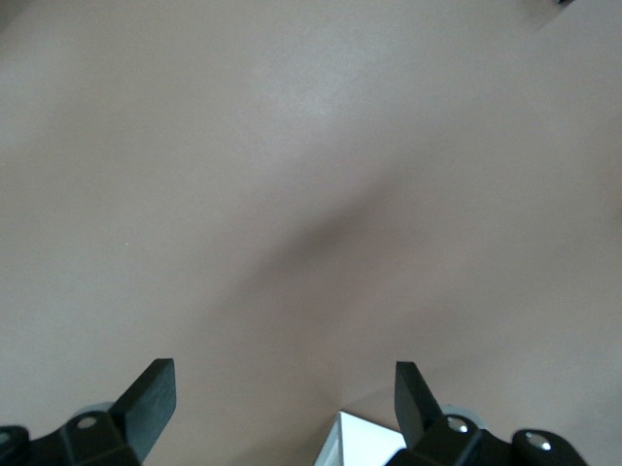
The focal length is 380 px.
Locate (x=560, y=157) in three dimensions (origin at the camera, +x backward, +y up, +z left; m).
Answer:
(-0.395, 0.081, -0.261)

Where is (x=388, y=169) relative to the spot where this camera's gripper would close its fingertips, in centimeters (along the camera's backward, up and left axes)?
(-24.0, 13.0, -9.1)

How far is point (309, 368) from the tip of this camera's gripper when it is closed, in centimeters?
32.4

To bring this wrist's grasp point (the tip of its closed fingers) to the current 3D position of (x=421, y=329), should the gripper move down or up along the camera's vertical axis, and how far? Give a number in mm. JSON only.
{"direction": "down", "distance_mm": 55}

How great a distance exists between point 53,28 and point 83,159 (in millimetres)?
131

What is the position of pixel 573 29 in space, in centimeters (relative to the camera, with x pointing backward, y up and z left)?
(-36.3, 20.0, -25.3)

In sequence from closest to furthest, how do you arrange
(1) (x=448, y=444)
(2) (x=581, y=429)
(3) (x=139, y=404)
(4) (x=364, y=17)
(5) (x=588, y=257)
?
(1) (x=448, y=444), (3) (x=139, y=404), (4) (x=364, y=17), (5) (x=588, y=257), (2) (x=581, y=429)

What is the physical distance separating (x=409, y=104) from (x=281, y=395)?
381mm

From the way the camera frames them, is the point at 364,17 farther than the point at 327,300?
No

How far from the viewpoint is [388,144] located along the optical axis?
397 millimetres

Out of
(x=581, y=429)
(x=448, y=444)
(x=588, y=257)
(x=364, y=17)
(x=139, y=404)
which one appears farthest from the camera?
(x=581, y=429)

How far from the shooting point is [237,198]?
417 millimetres

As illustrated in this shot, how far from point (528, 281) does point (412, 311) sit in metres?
0.136

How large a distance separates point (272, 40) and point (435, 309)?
345 millimetres

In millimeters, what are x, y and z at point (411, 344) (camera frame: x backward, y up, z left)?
(-457, -134, -119)

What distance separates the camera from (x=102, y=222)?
42.8 centimetres

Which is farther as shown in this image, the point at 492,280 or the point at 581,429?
the point at 581,429

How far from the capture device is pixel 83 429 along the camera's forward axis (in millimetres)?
104

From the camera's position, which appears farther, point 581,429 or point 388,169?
point 581,429

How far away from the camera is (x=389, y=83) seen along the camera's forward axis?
0.381 metres

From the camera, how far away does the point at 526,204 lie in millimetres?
408

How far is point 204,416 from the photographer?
49.3 cm

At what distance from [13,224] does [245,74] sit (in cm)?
32.1

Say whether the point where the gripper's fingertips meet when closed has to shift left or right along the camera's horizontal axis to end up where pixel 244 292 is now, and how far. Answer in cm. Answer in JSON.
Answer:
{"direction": "left", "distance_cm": 7.1}

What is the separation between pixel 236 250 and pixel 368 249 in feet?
0.496

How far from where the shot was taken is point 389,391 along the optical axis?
0.475 meters

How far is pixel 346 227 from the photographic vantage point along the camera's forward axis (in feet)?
1.383
